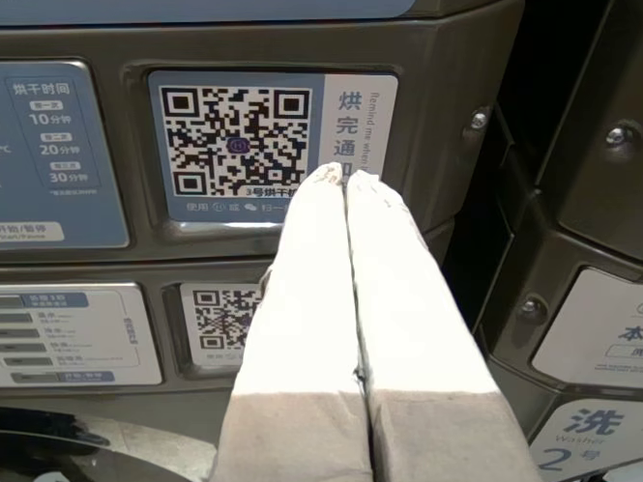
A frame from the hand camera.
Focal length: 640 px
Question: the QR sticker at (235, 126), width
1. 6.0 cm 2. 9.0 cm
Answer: 1

